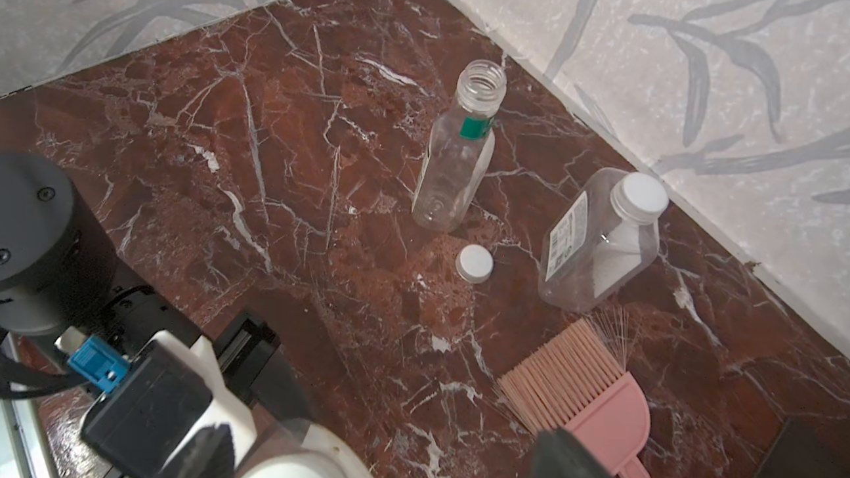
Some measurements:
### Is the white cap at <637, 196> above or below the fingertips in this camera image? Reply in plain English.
In the camera image, the white cap at <637, 196> is above the fingertips.

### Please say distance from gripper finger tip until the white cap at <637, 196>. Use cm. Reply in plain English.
That's about 35.7 centimeters.

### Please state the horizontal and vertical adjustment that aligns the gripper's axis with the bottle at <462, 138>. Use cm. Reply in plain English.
The alignment correction needed for the bottle at <462, 138> in gripper coordinates is 7.2 centimeters to the right and 5.2 centimeters down.

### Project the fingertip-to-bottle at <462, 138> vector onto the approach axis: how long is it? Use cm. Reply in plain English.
Approximately 32.4 centimeters.

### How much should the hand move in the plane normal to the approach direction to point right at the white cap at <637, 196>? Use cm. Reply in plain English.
Move 21.5 centimeters to the right and 8.2 centimeters down.

